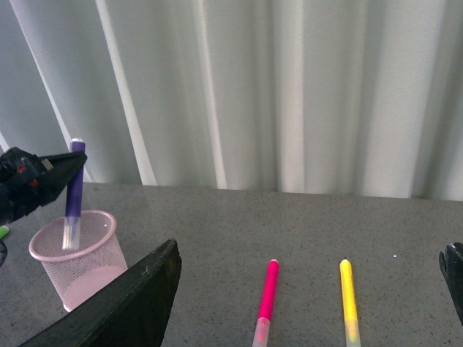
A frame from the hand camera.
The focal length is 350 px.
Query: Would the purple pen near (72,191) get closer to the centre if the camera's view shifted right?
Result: no
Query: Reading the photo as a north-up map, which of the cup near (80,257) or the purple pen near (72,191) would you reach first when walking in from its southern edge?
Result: the cup
